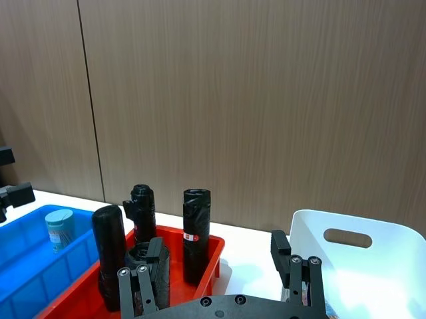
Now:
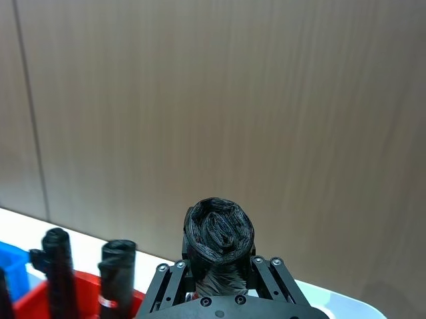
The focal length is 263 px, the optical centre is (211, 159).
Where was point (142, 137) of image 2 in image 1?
[193, 116]
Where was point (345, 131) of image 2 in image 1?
[367, 90]
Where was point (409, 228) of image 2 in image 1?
out of view
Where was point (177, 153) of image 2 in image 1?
[224, 126]
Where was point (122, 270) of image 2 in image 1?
[203, 209]
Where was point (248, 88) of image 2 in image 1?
[284, 63]
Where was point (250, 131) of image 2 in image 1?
[287, 99]
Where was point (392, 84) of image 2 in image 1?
[403, 46]
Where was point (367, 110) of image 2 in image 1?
[384, 70]
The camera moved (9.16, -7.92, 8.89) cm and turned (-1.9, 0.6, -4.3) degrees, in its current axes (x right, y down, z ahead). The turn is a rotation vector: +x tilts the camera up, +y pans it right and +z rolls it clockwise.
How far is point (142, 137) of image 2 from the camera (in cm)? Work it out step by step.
Same point in image 1: (193, 116)
Lens distortion: small
Corrected for the turn = (193, 116) rotated by (1.9, -0.6, 4.3) degrees = (194, 106)
Shift in x = 194 − 142 = 52 px
Pixels from centre = 194 − 211 = -17 px
Depth = (focal length × move right − pixels from centre × move ahead) / shift = (263 × 9.16 − (-17) × 8.89) / 52 = (2409.08 − (-151.13)) / 52 = 2560.21 / 52 = 49.2 cm
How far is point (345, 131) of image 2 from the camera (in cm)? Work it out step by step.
Same point in image 1: (367, 90)
Lens distortion: small
Corrected for the turn = (367, 90) rotated by (1.9, -0.6, 4.3) degrees = (370, 93)
Shift in y = 93 − 131 = -38 px
Pixels from centre = 93 − 159 = -66 px
Depth = (focal length × move down − pixels from centre × move ahead) / shift = (263 × (-7.92) − (-66) × 8.89) / (-38) = (-2082.96 − (-586.74)) / (-38) = -1496.22 / (-38) = 39.4 cm
